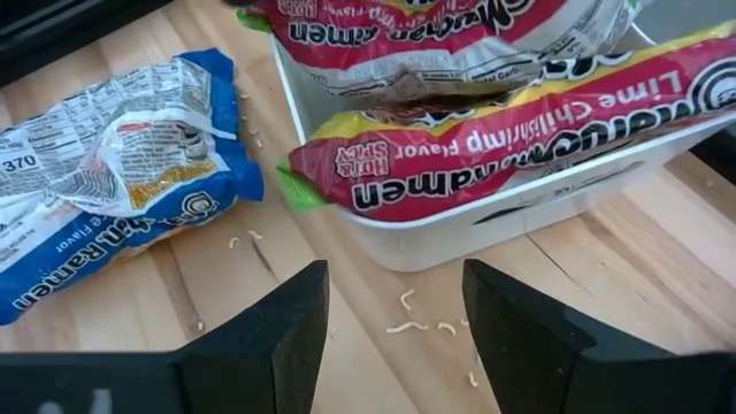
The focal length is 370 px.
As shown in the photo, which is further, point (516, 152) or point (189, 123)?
point (189, 123)

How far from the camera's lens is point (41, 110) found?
0.777 ft

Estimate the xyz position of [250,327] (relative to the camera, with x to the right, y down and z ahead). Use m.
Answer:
(-0.020, 0.021, 0.065)

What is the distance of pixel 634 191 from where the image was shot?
18.0 centimetres

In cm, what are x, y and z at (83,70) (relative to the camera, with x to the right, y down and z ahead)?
(-18.9, -9.4, 24.9)

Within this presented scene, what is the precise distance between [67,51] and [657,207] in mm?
369

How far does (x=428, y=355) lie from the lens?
6.27 inches

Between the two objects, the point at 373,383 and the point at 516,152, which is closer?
the point at 516,152

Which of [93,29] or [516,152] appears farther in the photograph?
[93,29]

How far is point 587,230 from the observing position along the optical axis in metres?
0.175

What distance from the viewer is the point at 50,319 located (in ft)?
0.594

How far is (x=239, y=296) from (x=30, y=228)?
0.094 m

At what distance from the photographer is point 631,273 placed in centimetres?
16.5

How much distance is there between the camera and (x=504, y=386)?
8.3 centimetres

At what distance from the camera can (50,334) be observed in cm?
17.8

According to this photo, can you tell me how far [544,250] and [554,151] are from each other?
81 mm

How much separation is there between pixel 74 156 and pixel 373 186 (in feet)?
0.529
